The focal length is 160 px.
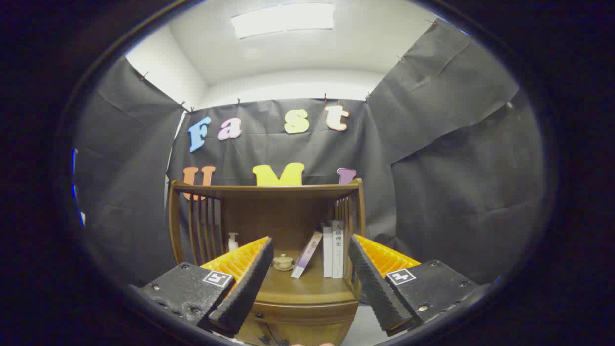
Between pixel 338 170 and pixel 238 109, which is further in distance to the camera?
pixel 238 109

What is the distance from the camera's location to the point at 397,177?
87.0 cm

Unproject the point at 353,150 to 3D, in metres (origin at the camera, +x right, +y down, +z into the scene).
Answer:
(0.329, -0.185, 1.101)

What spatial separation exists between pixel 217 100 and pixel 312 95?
4.511 ft

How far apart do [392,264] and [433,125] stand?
2.613 feet

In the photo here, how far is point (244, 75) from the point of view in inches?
74.51

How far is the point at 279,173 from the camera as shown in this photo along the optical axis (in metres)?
1.046

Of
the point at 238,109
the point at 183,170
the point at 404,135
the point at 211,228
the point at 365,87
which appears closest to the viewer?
the point at 211,228

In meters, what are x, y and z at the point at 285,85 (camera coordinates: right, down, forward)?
(-0.279, -1.278, 1.717)

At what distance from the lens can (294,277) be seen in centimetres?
45.2

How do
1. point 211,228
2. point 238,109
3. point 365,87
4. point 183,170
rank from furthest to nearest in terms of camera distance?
point 365,87 → point 238,109 → point 183,170 → point 211,228

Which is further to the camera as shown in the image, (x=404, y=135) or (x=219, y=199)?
(x=404, y=135)

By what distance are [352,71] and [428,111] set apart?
1.856 metres

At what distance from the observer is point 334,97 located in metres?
1.394

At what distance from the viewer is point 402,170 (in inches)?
32.56

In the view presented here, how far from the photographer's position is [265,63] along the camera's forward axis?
170.5 cm

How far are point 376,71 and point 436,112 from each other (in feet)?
6.463

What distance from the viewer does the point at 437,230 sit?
0.502 meters

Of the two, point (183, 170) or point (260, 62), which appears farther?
point (260, 62)

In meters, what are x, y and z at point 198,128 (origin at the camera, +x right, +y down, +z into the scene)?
(-0.996, -0.465, 1.150)

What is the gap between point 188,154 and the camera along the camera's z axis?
1.080m

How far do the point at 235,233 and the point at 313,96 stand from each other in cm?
147.8

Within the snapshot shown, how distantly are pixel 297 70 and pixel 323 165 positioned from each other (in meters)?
1.854
